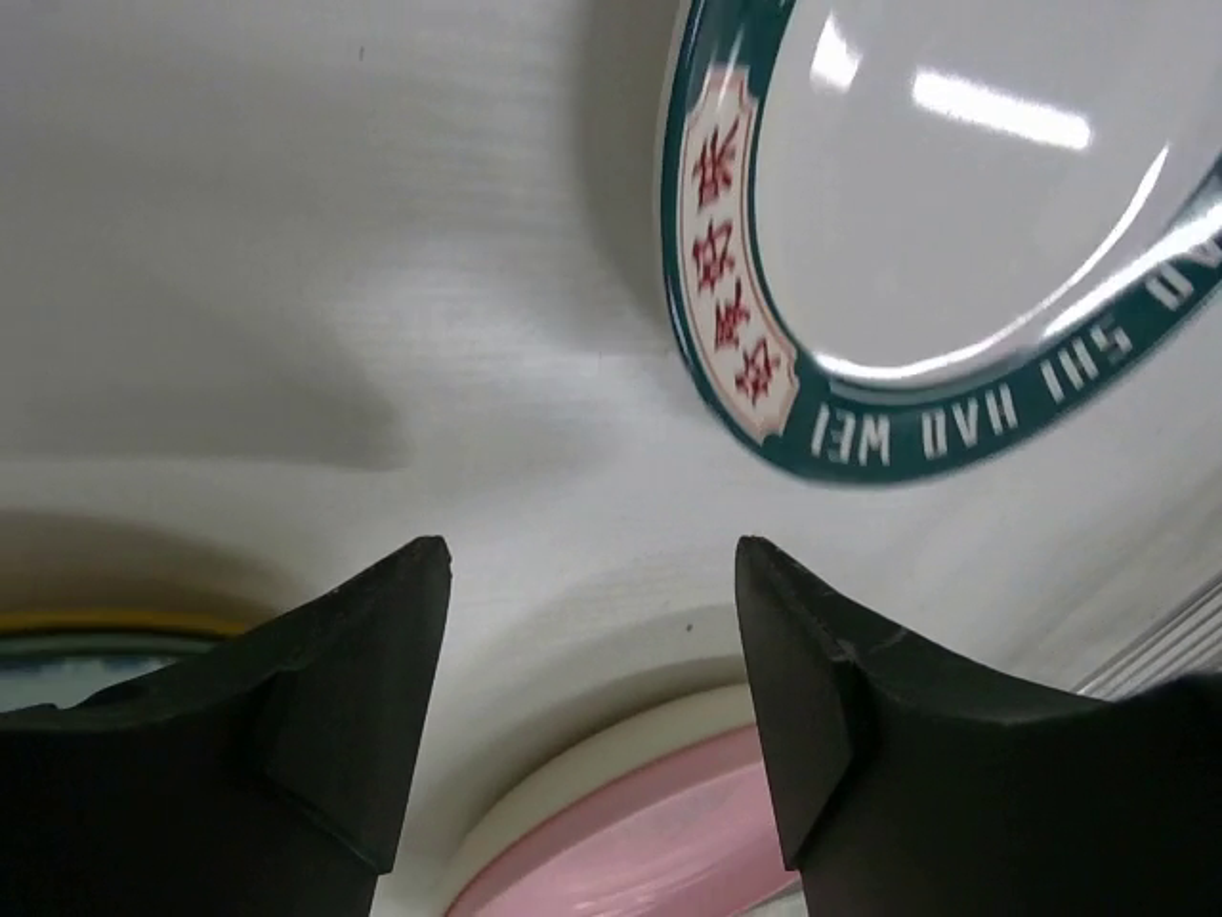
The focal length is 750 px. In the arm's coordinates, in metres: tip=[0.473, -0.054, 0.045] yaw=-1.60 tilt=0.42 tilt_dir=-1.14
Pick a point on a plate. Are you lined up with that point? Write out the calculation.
Plate: at (940, 211)
Going straight down, the gripper lands at: (548, 476)
Offset right in the image ≈ 0.089 m
Offset up in the image ≈ 0.049 m
Image right, in the arm's axes = (cos(yaw), sin(yaw)) = (cos(-1.60), sin(-1.60)) = (-0.029, -1.000)
Image up, in the arm's axes = (-sin(yaw), cos(yaw)) = (1.000, -0.029)
Move = offset right × image right + offset up × image up = 0.089 × (-0.029, -1.000) + 0.049 × (1.000, -0.029) = (0.046, -0.090) m
Target = tip + move = (0.473, -0.054) + (0.046, -0.090) = (0.519, -0.144) m
Distance to move = √(0.046² + (-0.090)²) = 0.101 m
Lined up (within 0.02 m)? 0.101 ≥ 0.02, so no
